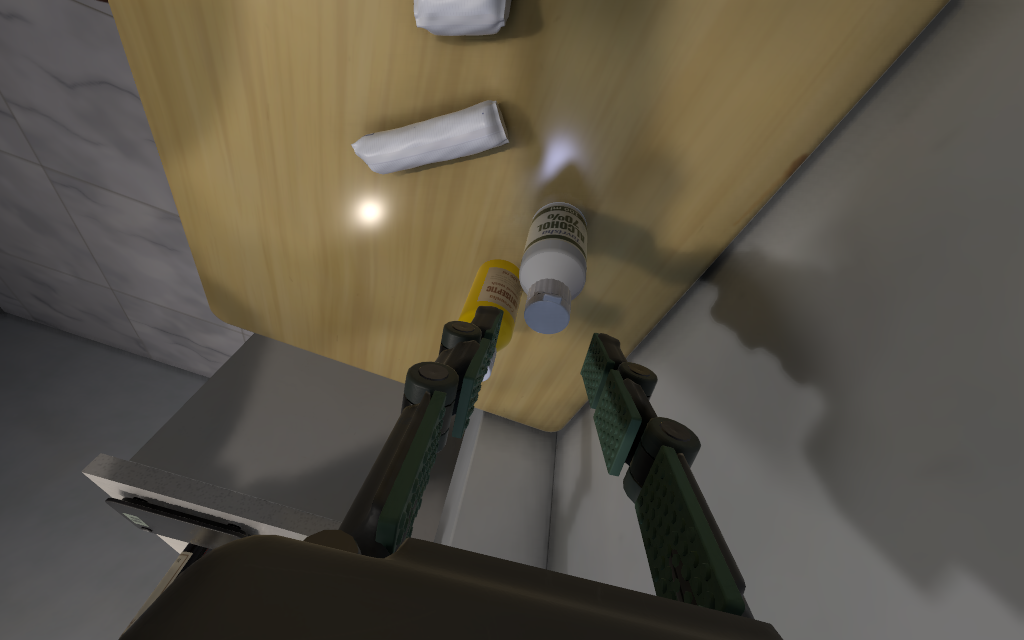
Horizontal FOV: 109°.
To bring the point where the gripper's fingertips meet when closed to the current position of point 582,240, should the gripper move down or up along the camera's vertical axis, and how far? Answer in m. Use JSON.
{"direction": "up", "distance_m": 0.071}

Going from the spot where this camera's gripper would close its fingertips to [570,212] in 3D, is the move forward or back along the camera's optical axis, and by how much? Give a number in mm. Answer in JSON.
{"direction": "forward", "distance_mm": 86}

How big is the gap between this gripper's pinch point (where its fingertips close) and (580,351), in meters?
0.208

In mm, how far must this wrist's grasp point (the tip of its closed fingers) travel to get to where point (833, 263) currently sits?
160

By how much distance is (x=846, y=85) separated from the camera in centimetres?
20.0

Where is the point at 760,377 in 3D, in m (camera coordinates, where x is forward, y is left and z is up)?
(0.206, -0.141, -0.033)

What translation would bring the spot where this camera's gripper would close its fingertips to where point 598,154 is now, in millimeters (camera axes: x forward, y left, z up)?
(74, -43, 129)

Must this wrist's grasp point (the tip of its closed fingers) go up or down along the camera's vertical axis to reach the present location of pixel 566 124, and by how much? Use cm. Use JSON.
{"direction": "up", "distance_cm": 14.4}

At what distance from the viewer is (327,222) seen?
314 millimetres

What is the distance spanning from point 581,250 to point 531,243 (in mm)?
32

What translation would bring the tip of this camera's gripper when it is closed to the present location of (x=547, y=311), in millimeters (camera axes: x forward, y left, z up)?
(31, -5, 23)

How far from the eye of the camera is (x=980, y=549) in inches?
4.26

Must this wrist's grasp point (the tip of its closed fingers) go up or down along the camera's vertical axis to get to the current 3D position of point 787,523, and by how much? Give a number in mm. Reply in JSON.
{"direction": "down", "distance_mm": 73}

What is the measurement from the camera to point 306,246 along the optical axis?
13.19 inches

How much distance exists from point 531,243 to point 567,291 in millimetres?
46

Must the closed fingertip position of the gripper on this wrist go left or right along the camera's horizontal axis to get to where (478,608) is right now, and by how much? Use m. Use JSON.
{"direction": "left", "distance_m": 0.018}

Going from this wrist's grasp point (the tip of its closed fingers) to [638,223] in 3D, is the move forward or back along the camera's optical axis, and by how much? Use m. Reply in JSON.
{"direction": "forward", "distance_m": 0.102}

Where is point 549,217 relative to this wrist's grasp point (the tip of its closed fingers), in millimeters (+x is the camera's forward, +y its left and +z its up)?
(80, -11, 88)

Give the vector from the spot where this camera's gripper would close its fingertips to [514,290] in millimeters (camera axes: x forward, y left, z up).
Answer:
(119, 12, 42)

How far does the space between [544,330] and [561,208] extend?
9.8 cm
